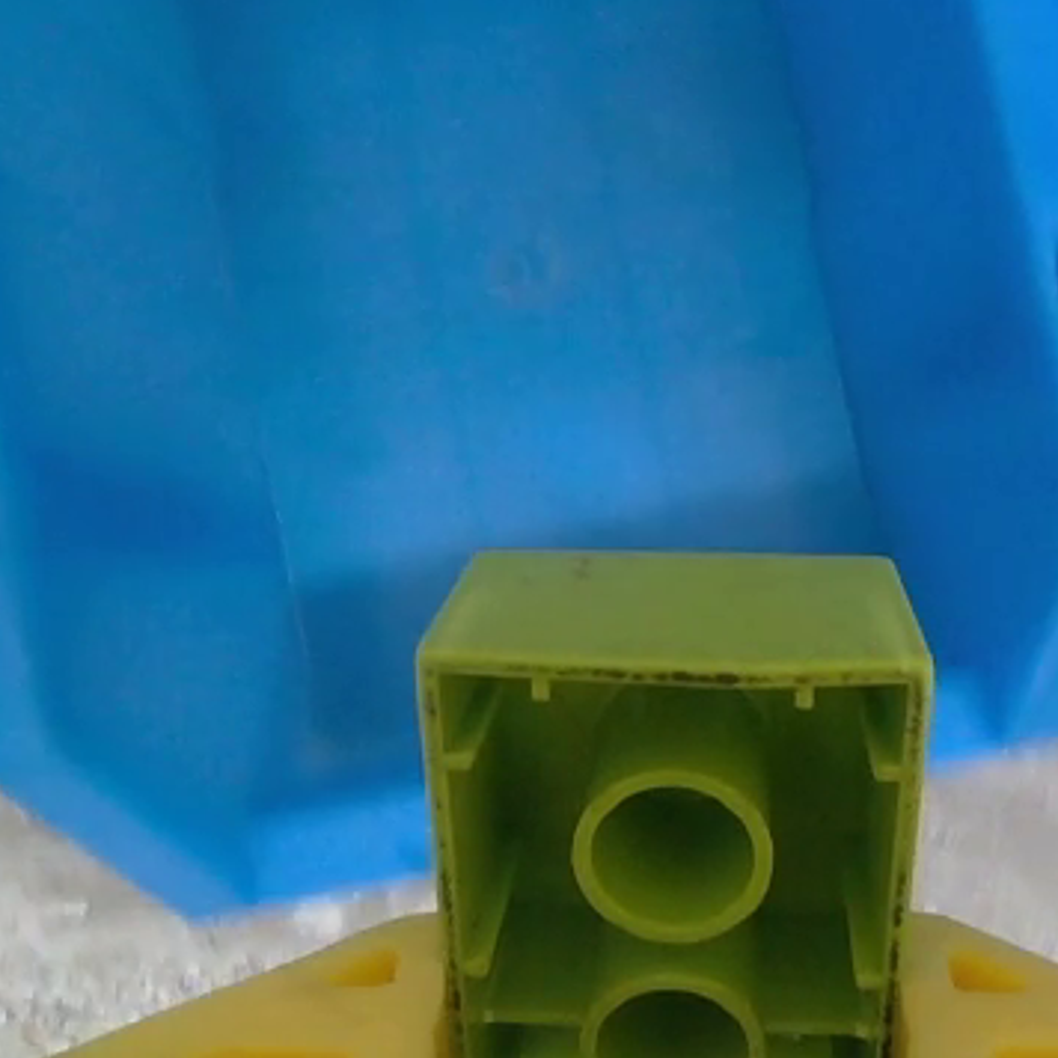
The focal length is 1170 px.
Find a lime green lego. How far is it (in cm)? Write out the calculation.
Position in the image: (676, 875)
Endpoints: (444, 906), (901, 906)
Size in pixels = 901 − 444 = 457 px
True size ≈ 3.0 cm
Depth = focal length × true size ÷ size in pixels = 1170 × 3.0 ÷ 457 = 7.7 cm
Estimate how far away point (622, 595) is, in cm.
8.0
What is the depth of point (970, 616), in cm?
20.1
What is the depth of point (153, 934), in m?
0.247
